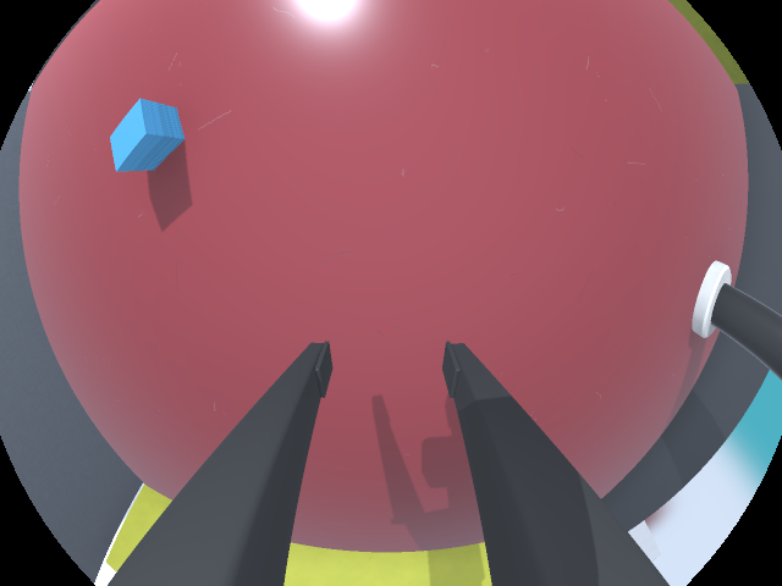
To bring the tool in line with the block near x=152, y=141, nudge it left.
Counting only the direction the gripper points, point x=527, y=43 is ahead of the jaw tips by 5 cm.
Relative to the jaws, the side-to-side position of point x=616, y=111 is 14 cm right.
